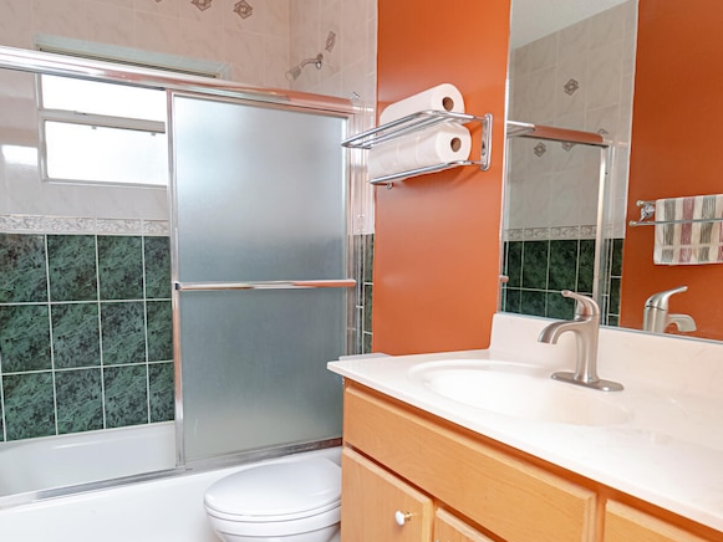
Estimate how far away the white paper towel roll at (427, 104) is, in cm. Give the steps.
Endpoints: (380, 114), (464, 103)
Actual size ~ 24.7 cm
Size in the image = sqrt((464 - 380)**2 + (114 - 103)**2) = 85 px
Focal length ~ 550 px
Depth = focal length * actual size / size in the image = 550 * 24.7 / 85 = 159.8 cm
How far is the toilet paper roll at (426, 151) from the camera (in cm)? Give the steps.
Endpoints: (367, 162), (471, 138)
Actual size ~ 31.0 cm
Size in the image = sqrt((471 - 367)**2 + (162 - 138)**2) = 107 px
Depth = focal length * actual size / size in the image = 550 * 31.0 / 107 = 159.3 cm
